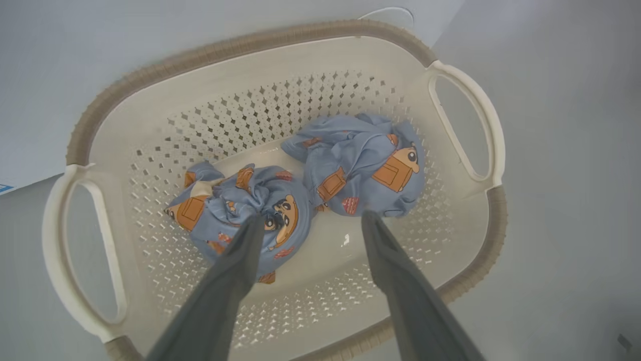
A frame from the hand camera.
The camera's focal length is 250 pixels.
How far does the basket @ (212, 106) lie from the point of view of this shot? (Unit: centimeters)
22.7 cm

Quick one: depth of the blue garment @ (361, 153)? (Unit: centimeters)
23.0 cm

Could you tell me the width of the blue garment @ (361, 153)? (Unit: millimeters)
126 mm

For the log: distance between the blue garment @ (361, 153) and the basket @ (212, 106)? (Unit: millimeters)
146 mm

